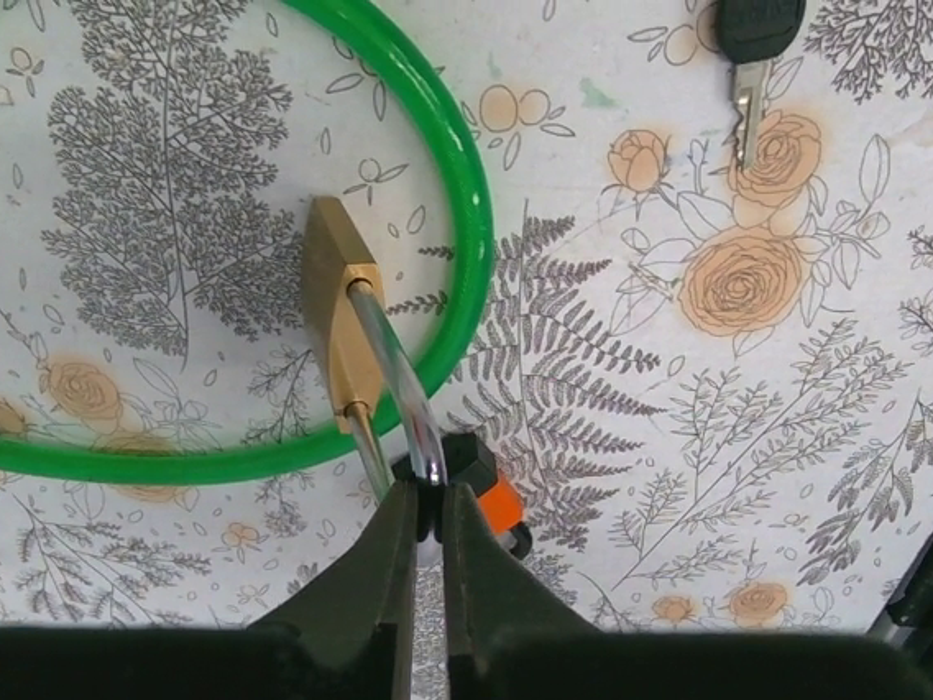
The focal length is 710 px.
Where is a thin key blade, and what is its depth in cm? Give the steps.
Pixel: (749, 74)
Edge pixels: (737, 159), (753, 63)
Apparent size = sqrt((753 - 737)^2 + (159 - 63)^2) = 97 px
True size: about 2.6 cm
Distance = focal length * true size / apparent size = 710 * 2.6 / 97 = 19.0 cm
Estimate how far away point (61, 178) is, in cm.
21.4
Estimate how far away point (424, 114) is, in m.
0.191
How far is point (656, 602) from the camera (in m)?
0.334
